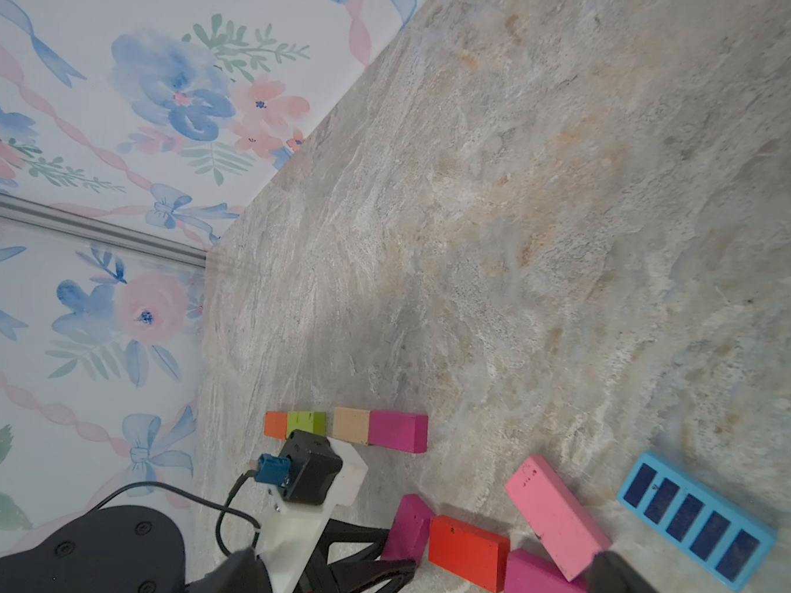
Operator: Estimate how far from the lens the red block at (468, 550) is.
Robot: 27.0 centimeters.
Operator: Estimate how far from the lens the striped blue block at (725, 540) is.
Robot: 17.7 centimeters.
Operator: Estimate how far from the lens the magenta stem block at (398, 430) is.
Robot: 33.3 centimeters.
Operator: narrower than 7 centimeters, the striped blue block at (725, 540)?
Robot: Yes.
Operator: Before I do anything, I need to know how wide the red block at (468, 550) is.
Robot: 3.4 centimeters.
